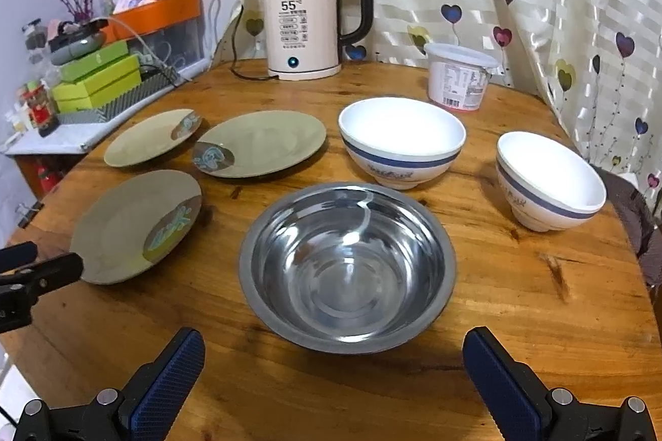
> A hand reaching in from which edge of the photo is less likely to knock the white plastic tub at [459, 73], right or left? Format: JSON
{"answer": "left"}
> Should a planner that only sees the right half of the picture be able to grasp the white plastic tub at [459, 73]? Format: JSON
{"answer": "yes"}
